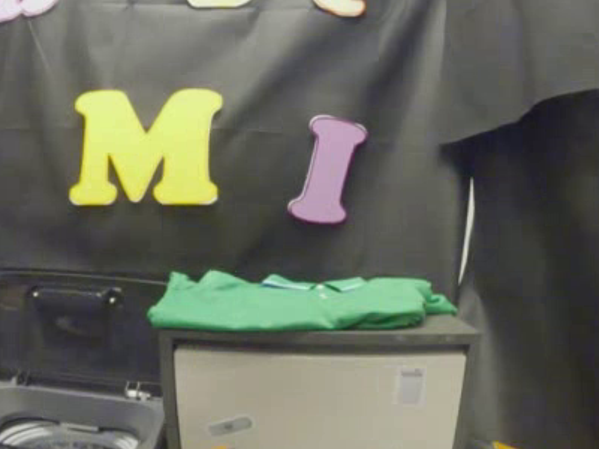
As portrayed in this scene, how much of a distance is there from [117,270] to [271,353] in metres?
0.744

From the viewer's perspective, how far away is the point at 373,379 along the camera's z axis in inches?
20.29

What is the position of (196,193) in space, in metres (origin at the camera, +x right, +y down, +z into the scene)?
(-0.247, -0.087, 1.140)

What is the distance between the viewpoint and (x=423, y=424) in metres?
0.519

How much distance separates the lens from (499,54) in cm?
88.4

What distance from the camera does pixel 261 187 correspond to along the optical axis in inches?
46.35

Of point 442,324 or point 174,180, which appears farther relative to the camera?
point 174,180

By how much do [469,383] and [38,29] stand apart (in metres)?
1.361

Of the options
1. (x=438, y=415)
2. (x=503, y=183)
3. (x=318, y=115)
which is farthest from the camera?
(x=318, y=115)

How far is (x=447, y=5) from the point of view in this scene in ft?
3.841

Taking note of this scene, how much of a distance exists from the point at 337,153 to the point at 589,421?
901 millimetres

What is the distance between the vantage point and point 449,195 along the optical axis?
1131 mm

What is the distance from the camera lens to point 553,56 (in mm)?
714

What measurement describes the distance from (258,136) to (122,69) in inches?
16.24

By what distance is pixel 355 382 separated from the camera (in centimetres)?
51.4

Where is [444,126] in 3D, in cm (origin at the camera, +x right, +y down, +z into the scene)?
(34.2, -27.9, 111.5)

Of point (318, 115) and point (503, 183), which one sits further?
point (318, 115)

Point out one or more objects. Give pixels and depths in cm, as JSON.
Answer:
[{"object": "folded green garment", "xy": [295, 301], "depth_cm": 58.0}]
